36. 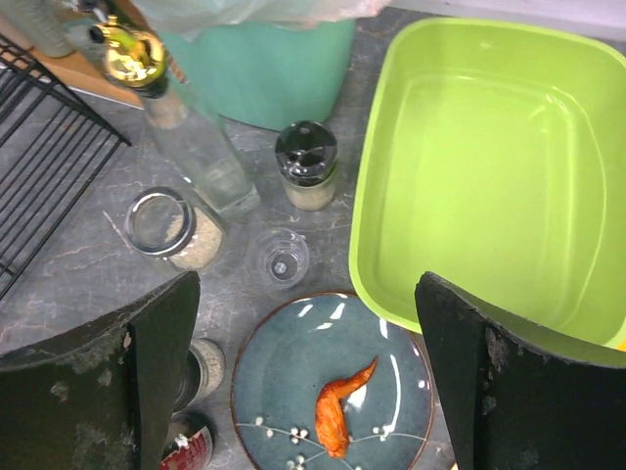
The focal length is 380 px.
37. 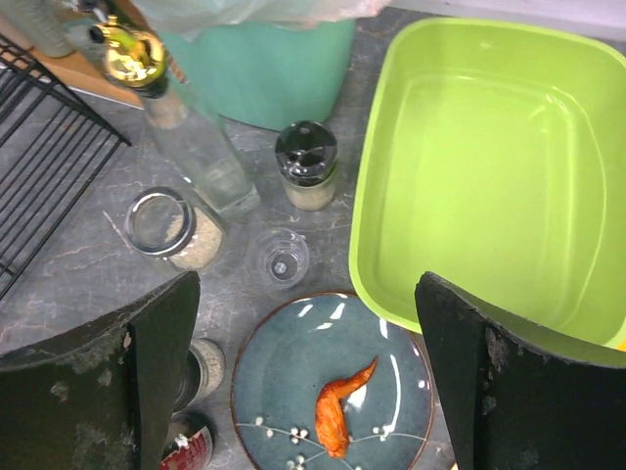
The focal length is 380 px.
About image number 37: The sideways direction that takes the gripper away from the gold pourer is right.
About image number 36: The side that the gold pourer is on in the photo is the left.
